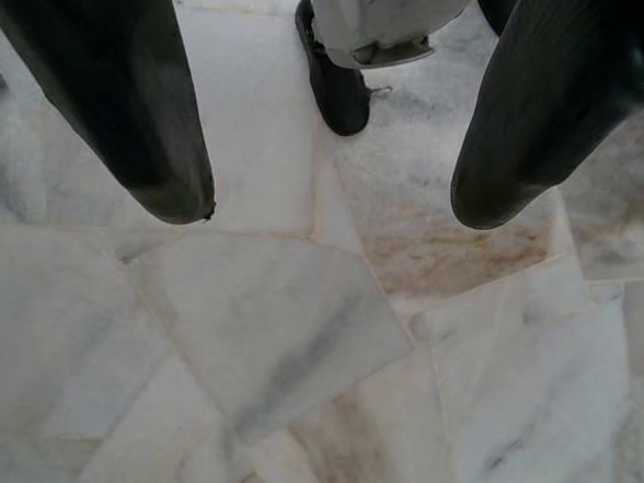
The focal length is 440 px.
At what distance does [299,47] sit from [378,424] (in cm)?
59.2

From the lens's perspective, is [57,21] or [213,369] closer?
[57,21]

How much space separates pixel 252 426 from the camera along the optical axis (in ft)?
2.25

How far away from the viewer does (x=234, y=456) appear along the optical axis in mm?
688

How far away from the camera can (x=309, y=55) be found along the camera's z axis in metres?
0.61

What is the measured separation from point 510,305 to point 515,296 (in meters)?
0.01

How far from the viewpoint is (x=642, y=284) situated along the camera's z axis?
678 mm

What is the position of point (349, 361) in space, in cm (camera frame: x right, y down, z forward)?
(4.4, 19.0, 67.6)

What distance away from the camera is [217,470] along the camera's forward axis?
2.264ft

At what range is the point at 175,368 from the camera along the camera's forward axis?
67.2 cm

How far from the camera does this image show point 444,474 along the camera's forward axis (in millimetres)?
701

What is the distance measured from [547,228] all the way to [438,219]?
0.570 feet

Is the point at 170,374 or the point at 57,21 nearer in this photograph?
the point at 57,21

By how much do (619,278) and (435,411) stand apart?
1.190 ft

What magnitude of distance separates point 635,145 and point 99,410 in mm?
939

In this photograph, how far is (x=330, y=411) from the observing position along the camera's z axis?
684 millimetres

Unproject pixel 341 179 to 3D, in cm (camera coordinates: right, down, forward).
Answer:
(2.8, -9.2, 64.7)

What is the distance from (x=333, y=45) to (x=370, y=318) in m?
0.42

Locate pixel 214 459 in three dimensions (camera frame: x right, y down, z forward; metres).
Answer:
(-0.175, 0.354, 0.688)

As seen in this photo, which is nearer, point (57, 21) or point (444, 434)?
point (57, 21)

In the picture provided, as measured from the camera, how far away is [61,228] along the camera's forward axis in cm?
64.4
